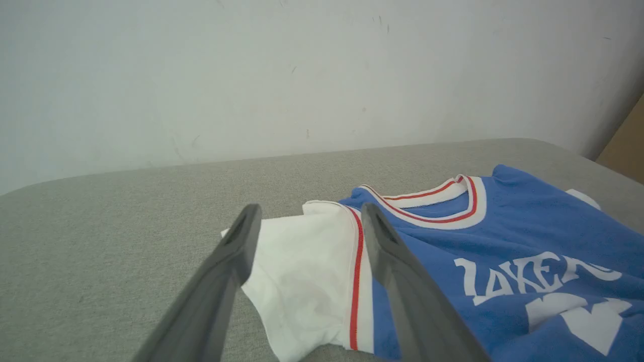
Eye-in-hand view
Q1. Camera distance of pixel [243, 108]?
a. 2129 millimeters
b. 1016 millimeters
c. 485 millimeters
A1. c

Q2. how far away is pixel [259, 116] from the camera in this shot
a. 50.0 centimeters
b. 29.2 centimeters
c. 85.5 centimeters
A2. a

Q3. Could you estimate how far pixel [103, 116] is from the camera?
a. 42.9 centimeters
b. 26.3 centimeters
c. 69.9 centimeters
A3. a

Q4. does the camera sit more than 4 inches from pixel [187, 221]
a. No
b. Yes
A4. b

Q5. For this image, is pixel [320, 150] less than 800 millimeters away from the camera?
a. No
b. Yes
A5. b

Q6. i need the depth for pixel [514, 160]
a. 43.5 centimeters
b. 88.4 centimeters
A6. a

